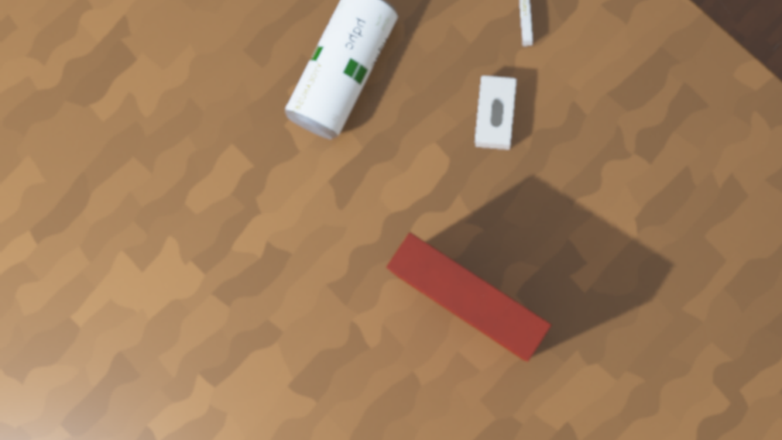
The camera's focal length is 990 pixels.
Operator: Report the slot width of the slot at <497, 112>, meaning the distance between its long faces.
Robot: 12 millimetres
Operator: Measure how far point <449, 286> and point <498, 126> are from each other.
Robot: 188 millimetres
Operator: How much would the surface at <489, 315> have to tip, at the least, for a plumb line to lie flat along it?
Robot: 90°
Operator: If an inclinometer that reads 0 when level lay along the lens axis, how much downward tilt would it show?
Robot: 80°
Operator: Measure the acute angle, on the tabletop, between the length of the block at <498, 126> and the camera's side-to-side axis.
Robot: 84°
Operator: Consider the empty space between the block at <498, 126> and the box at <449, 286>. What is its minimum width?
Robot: 106 millimetres
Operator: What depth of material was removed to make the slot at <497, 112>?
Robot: 16 millimetres
